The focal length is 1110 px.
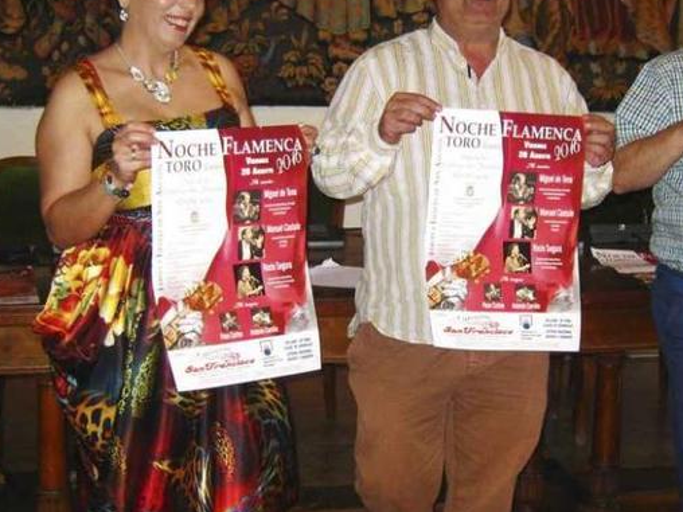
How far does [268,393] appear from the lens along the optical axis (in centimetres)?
217

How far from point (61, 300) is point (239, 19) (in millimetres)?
3254

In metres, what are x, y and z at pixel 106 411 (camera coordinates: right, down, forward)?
(-0.43, 0.29, 2.08)

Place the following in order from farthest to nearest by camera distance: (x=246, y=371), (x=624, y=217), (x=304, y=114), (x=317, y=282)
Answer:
(x=304, y=114) > (x=624, y=217) > (x=317, y=282) > (x=246, y=371)

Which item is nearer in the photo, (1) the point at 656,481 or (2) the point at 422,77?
(2) the point at 422,77

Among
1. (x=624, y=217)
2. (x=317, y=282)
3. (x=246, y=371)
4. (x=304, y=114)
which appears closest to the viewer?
(x=246, y=371)

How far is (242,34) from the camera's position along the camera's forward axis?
16.8 ft

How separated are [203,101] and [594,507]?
1786mm

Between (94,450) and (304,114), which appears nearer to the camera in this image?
(94,450)

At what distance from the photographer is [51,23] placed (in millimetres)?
4978

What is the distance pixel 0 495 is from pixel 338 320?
51.8 inches

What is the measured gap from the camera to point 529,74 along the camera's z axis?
2267 millimetres

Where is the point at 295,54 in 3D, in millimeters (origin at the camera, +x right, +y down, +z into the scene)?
(-213, -933, 5172)

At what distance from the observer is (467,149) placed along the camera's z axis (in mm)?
2096

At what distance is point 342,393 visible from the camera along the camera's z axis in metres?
5.11

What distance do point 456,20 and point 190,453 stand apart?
3.23 ft

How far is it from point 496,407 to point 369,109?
67 centimetres

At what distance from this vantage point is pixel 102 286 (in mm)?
2068

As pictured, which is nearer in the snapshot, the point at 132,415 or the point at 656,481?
the point at 132,415

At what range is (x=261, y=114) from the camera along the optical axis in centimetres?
528

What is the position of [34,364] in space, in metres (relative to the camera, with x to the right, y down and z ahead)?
(-0.73, 0.26, 2.74)

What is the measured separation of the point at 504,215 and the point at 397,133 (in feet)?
0.85

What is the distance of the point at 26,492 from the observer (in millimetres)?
3459
